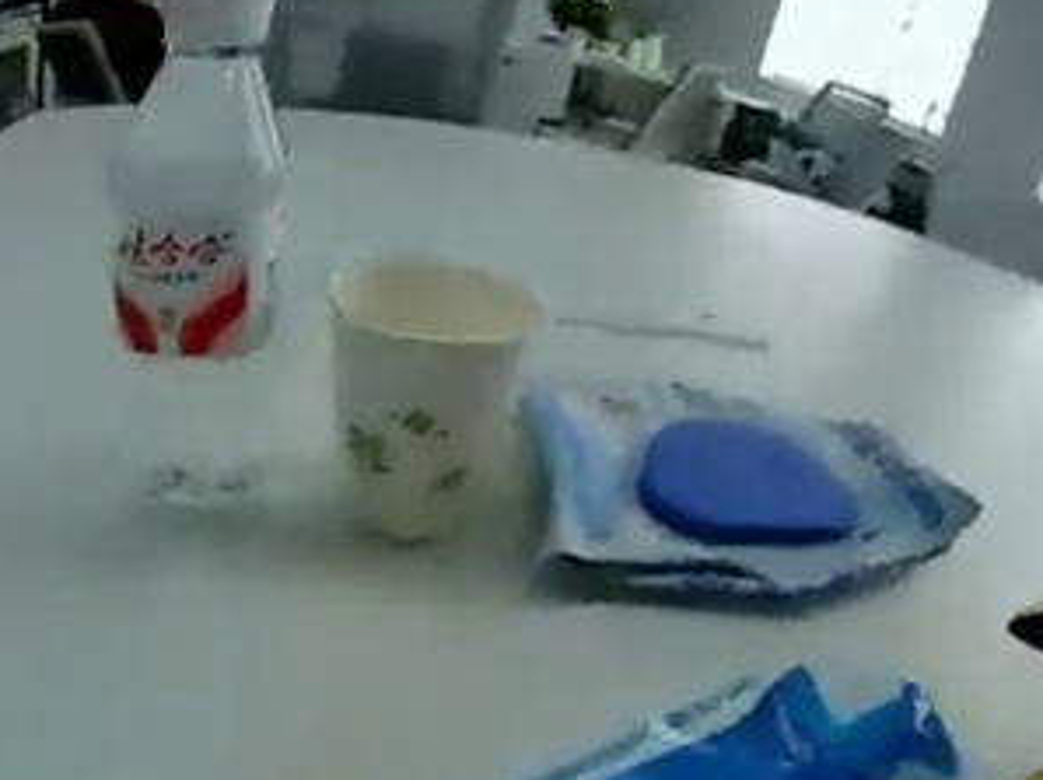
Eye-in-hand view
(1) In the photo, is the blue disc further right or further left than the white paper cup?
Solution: right
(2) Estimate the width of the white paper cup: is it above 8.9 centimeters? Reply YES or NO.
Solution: NO
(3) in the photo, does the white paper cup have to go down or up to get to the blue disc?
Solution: down
